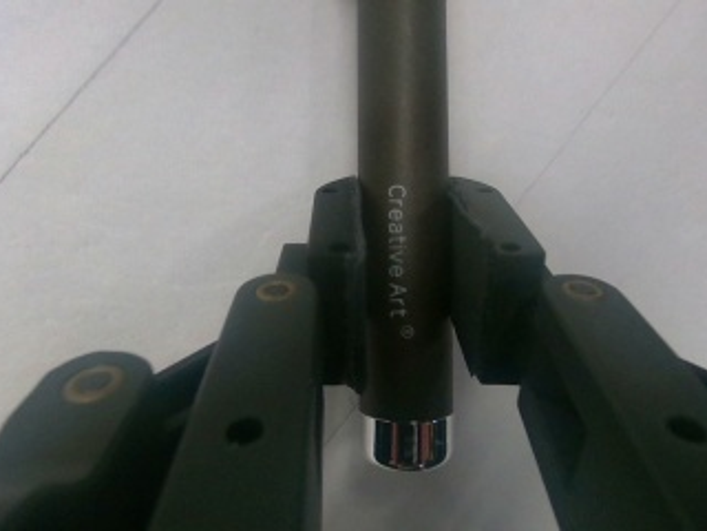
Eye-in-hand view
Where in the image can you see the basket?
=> not in this picture
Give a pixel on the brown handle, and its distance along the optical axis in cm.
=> <405, 133>, 8.6 centimeters
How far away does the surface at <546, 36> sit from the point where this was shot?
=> 11.3 centimeters
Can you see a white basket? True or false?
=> false
